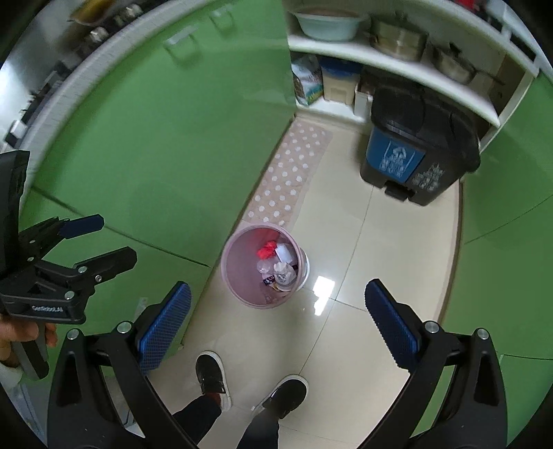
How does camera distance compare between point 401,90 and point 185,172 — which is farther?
point 401,90

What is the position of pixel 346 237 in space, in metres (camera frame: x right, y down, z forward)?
(0.268, 0.051, 0.785)

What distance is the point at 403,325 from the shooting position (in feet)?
0.224

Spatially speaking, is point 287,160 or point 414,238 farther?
point 287,160

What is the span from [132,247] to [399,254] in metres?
0.863

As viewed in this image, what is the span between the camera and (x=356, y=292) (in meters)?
0.715

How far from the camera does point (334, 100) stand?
887 millimetres

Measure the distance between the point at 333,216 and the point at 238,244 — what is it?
16.67 inches

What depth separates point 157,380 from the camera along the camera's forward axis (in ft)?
2.238

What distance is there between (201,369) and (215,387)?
9.3 centimetres

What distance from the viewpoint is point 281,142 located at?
970 millimetres

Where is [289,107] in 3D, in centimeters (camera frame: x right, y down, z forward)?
(5.7, -52.7, 86.0)

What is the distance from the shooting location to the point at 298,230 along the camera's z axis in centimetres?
82.2

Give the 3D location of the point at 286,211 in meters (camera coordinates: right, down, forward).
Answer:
(0.041, -0.051, 0.854)

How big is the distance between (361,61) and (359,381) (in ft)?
3.920

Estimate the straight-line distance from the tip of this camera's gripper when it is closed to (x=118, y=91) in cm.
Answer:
34.8

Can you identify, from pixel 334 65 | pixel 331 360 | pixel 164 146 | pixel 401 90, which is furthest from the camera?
pixel 334 65

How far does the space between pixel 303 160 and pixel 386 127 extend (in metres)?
0.456

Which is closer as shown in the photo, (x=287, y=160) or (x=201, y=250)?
(x=201, y=250)

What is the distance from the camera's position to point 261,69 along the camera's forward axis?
53.5cm

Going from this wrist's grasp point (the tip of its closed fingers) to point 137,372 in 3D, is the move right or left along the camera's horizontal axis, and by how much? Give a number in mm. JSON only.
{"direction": "left", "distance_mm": 44}

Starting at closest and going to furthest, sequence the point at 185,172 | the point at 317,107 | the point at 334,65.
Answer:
the point at 185,172, the point at 334,65, the point at 317,107

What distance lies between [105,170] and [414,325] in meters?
0.399

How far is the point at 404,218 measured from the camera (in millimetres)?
770

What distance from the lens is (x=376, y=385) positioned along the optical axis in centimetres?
57.4

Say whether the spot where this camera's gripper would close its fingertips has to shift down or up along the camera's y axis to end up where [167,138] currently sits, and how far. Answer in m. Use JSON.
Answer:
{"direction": "up", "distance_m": 0.205}

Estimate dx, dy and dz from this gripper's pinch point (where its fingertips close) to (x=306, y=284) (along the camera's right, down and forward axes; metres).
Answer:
(0.108, 0.184, 0.622)
